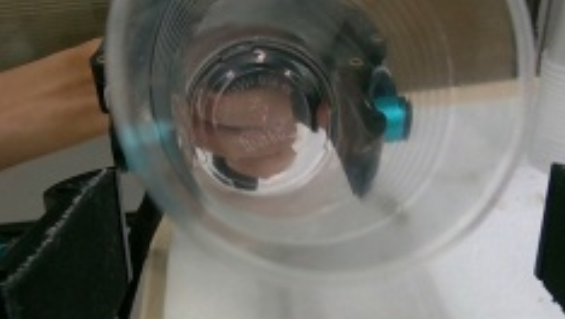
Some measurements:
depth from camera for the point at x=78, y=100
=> Around 33.0 cm.
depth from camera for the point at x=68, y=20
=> Around 220.8 cm.
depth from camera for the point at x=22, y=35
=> Around 216.9 cm.
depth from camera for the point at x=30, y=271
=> Around 6.6 cm.
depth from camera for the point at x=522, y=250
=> Around 34.3 cm.
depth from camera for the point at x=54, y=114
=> Around 33.1 cm.
